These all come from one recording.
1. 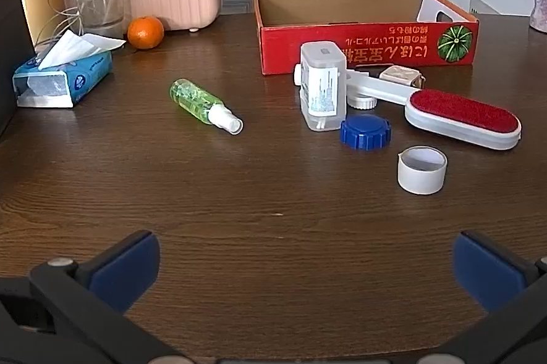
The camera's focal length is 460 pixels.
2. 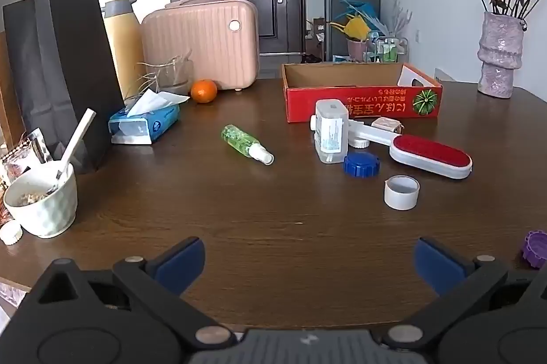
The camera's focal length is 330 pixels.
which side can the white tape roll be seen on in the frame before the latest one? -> right
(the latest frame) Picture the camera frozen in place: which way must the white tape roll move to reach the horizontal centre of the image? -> left
